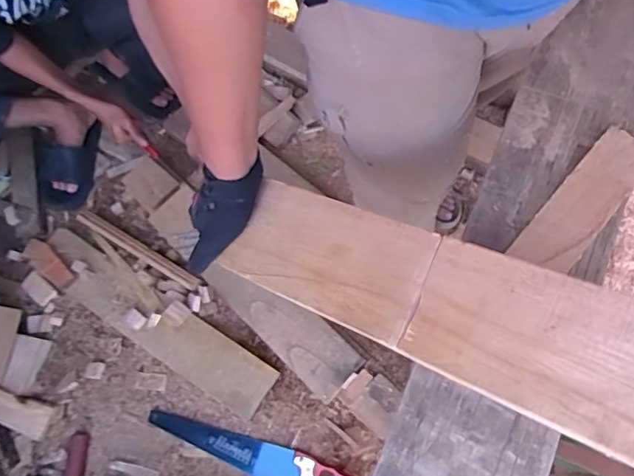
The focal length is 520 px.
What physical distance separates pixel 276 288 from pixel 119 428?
844mm

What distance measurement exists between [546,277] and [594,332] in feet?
0.192

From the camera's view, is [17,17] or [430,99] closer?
[430,99]

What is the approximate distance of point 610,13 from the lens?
0.612 metres

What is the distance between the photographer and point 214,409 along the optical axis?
1.163 m

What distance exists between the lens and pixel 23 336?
1.277 m

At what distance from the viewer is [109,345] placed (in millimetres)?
1246

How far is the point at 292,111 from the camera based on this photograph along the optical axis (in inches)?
52.05

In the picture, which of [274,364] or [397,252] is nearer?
[397,252]

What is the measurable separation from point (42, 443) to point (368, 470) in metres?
0.738

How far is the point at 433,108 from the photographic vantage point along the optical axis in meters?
0.555

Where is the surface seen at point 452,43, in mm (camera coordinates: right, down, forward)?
(141, -202, 525)

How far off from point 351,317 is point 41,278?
1.055m

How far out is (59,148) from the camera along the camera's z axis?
130.3 cm

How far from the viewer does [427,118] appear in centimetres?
56.2

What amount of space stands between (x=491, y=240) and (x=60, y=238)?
1.113 m

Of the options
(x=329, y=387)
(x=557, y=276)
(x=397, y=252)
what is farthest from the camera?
(x=329, y=387)

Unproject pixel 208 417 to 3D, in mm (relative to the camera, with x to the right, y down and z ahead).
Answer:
(-233, 394, 1166)

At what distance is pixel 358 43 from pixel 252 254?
26.1cm

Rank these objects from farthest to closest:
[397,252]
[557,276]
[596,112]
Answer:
[596,112], [397,252], [557,276]

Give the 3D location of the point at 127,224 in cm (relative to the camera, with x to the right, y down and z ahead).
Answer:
(-45.5, -3.2, 131.2)

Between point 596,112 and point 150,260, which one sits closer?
point 596,112

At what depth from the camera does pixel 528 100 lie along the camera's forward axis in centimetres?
59.2
